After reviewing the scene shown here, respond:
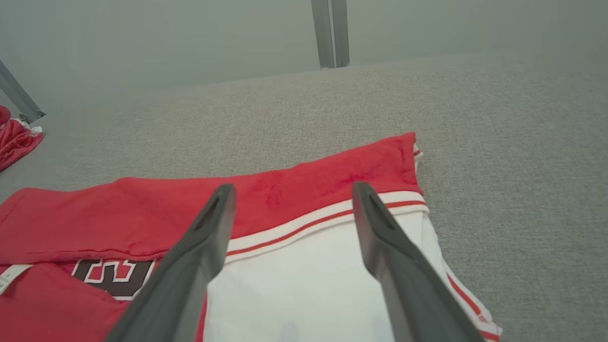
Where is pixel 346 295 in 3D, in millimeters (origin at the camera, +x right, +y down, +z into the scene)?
(24, 72, 172)

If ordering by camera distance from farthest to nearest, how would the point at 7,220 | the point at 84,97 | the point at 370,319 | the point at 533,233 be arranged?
1. the point at 84,97
2. the point at 7,220
3. the point at 533,233
4. the point at 370,319

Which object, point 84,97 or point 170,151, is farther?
point 84,97

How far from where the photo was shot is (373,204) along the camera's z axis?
0.096 metres

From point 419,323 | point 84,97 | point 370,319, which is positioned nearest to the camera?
point 419,323

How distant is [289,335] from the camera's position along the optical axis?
0.522 ft

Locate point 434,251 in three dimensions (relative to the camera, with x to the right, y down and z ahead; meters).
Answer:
(0.082, 0.051, 0.190)

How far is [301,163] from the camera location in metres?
0.256

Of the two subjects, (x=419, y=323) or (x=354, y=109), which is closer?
(x=419, y=323)

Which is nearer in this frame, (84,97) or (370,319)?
(370,319)

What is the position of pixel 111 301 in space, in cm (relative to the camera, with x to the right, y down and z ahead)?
(-13.9, 9.5, 20.0)

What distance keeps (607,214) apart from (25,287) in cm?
44.0

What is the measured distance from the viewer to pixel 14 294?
21.7 centimetres

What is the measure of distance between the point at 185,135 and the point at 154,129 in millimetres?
61

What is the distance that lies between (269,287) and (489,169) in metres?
0.195

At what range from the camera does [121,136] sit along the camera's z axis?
1.247 ft

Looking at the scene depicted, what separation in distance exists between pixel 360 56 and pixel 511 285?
0.645 m

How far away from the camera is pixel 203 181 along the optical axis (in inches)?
10.14

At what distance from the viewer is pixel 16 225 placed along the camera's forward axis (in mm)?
269

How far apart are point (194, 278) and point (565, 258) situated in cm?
22.2

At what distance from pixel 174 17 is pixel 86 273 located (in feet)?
2.198

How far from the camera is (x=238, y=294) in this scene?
0.178 metres

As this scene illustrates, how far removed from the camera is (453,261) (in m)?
0.195
